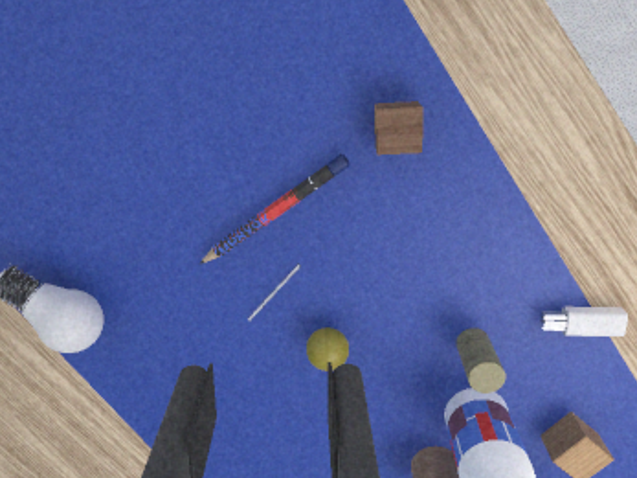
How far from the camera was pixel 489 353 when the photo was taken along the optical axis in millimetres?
385

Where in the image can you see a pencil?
[278,208]

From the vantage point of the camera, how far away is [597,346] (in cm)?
41.9

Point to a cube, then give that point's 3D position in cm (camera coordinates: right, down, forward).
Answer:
(399,127), at (4.8, -6.5, 34.6)

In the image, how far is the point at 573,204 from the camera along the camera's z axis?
0.385m

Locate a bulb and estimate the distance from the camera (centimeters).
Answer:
[52,309], 38.6 centimeters

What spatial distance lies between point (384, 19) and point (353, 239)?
0.461 feet

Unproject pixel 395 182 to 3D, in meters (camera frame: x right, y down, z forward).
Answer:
(0.051, -0.037, 0.385)

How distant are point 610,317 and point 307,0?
0.285 m

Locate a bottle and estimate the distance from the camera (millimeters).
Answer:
(491,460), 366 millimeters

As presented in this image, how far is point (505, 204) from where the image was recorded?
0.386 meters

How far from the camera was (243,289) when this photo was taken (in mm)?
416

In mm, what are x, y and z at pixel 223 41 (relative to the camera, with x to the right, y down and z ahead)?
(-59, -121, 359)

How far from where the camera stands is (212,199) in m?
0.394

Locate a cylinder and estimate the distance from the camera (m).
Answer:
[480,361], 0.377 m

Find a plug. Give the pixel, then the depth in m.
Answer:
(586, 320), 0.397 m

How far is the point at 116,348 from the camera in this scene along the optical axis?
1.435 ft

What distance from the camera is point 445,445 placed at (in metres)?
0.454
